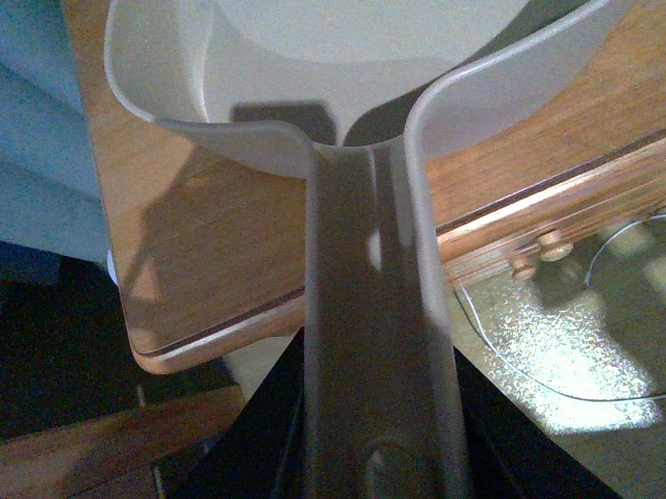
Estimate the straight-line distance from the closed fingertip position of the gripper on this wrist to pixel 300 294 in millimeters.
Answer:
84

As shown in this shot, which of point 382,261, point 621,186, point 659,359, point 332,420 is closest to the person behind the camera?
point 332,420

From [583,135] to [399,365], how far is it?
13.4 centimetres

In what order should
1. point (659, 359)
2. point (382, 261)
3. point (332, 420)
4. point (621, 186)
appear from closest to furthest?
point (332, 420), point (382, 261), point (621, 186), point (659, 359)

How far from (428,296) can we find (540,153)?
118 millimetres

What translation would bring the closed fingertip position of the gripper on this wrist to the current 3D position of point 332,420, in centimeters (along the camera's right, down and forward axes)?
(-0.9, 0.9, -2.6)

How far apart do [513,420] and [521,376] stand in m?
0.62

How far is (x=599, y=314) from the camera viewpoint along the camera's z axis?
60.1cm

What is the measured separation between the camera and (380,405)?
0.273 ft

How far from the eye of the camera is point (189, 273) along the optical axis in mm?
202

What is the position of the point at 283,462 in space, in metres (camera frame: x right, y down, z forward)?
(-0.007, 0.030, 0.061)

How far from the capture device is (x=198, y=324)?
7.68 inches

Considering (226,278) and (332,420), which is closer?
(332,420)

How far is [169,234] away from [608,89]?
0.20 meters

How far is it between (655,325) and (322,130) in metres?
0.62

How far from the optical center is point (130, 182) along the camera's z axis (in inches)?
8.74

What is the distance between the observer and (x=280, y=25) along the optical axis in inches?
8.21

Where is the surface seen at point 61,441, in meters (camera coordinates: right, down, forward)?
(-0.267, 0.184, 0.406)

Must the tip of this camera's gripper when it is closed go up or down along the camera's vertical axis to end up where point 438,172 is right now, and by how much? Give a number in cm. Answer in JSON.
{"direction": "up", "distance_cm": 5.6}

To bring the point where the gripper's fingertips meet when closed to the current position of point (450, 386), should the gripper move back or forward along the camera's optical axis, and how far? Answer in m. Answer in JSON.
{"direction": "back", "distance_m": 0.029}

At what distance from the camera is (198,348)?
19.6 cm

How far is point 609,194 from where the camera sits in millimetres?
172

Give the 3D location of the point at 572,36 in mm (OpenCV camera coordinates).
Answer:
(57, -52, 98)

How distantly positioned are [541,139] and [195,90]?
166 millimetres

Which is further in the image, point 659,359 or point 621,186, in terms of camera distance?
point 659,359

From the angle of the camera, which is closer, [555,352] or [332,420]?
[332,420]

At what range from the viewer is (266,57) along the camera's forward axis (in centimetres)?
20.8
